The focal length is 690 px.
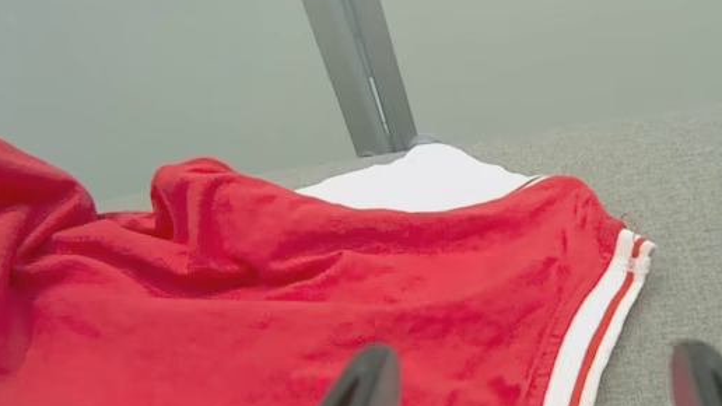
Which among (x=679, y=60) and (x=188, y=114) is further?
(x=188, y=114)

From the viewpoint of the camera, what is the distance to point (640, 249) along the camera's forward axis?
237mm

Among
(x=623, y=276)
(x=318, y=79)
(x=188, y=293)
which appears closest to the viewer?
(x=623, y=276)

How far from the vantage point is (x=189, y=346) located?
10.51 inches

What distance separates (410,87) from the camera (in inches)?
30.24

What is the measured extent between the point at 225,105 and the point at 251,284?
1.719ft

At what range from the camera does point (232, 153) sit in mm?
831

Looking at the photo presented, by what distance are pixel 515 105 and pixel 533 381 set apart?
576mm

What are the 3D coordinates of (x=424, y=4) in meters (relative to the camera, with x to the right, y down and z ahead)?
(0.065, -0.194, 0.720)

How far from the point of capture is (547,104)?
74.1cm

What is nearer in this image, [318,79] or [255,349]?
[255,349]

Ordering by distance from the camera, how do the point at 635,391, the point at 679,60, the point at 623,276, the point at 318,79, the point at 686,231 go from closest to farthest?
the point at 635,391 → the point at 623,276 → the point at 686,231 → the point at 679,60 → the point at 318,79

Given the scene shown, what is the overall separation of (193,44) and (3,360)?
0.544 meters

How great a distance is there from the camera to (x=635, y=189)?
0.308m

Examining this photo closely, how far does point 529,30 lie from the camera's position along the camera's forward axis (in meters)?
0.708

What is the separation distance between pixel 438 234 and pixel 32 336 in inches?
6.60

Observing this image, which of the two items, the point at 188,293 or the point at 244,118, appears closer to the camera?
the point at 188,293

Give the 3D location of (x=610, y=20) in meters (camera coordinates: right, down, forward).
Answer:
(0.247, -0.183, 0.685)

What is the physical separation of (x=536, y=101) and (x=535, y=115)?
0.59 inches

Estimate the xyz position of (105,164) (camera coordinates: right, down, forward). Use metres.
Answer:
(-0.284, -0.039, 0.873)

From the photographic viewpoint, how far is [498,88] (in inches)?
29.29

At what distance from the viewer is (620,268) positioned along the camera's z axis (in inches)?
9.51

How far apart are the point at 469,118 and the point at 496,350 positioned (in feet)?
1.835
